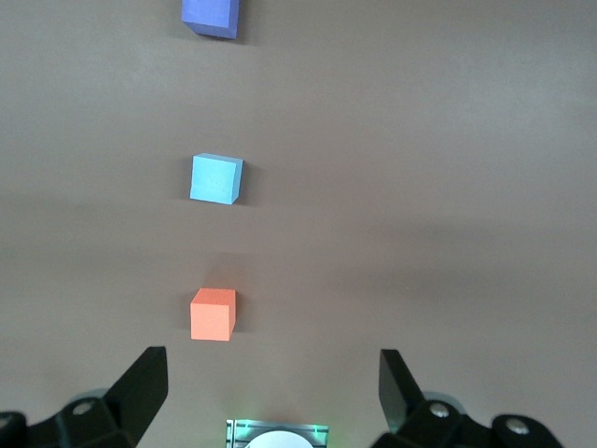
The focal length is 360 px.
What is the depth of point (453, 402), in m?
0.677
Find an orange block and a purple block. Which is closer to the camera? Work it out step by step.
Orange block: pixel (212, 315), depth ≈ 56.3 cm
Purple block: pixel (212, 16), depth ≈ 44.7 cm
Compare the depths: 44.7 < 56.3
Closer to the camera: purple block
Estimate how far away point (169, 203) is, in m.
0.571
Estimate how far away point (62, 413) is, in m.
0.103
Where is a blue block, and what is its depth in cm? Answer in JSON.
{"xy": [215, 178], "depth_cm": 50.3}
